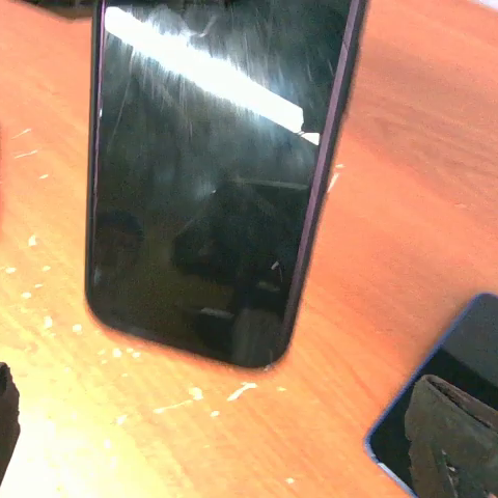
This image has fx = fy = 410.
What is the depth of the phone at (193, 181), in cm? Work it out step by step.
Physical size ≈ 7.4 cm
Opposite edges: (90, 178), (328, 185)
Size in the image = √((328 − 90)² + (185 − 178)²) = 238 px
Depth = focal length × physical size ÷ size in the image = 410 × 7.4 ÷ 238 = 12.7 cm
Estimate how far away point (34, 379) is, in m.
0.313
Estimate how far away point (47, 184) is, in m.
0.390
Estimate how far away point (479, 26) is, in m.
0.409
